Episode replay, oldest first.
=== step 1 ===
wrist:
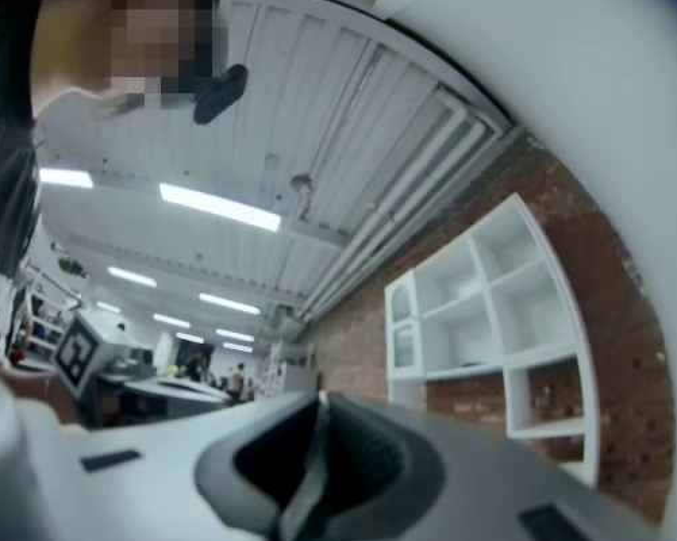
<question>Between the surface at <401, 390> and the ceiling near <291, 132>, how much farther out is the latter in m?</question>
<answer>The ceiling near <291, 132> is farther by 0.42 m.</answer>
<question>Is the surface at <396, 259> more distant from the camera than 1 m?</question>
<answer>yes</answer>
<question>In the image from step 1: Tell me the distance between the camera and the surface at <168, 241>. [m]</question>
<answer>2.73 m from the camera.</answer>
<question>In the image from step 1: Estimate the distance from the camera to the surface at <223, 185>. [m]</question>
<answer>Close to 1.95 m.</answer>
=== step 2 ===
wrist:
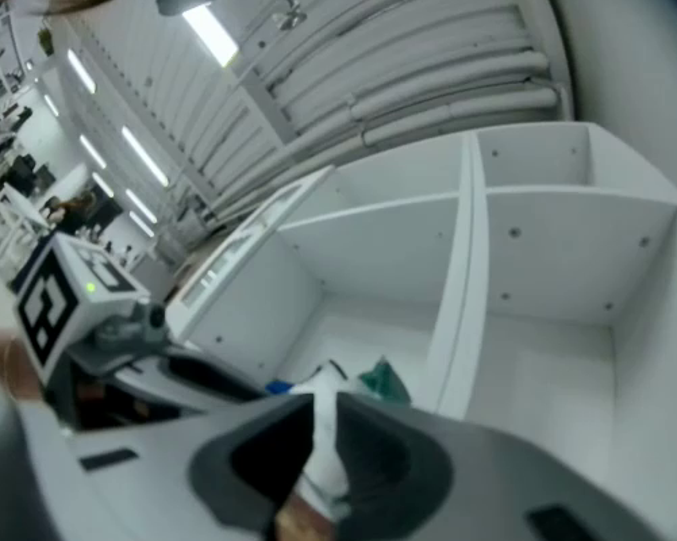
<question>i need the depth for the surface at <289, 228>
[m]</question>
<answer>0.44 m, roughly.</answer>
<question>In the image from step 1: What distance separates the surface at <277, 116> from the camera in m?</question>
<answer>Roughly 1.44 m from the viewpoint.</answer>
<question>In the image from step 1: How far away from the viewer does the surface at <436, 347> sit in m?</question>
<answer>Close to 1.04 m.</answer>
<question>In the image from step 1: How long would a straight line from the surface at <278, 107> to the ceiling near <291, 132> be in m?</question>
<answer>Around 0.22 m.</answer>
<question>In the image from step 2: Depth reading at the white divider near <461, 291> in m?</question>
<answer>The white divider near <461, 291> sits about 0.14 m away.</answer>
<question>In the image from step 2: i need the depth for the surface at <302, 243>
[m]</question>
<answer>Looks like 0.46 m.</answer>
